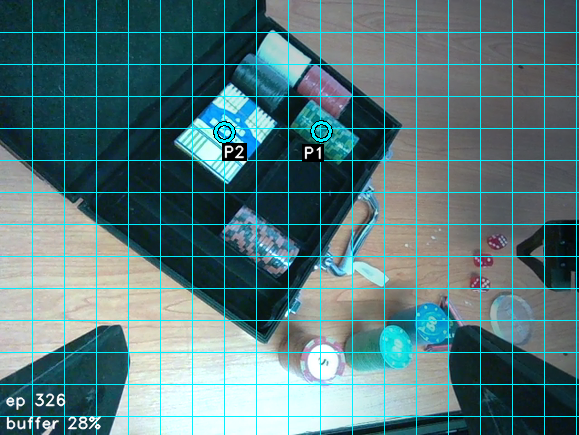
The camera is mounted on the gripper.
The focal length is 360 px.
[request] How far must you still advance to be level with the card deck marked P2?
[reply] 28.7 centimetres
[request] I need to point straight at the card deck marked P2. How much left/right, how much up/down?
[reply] Left 6.4 centimetres and up 0.1 centimetres
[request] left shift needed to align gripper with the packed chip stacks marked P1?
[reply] Nope
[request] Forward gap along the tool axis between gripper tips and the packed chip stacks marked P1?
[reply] 30.7 centimetres
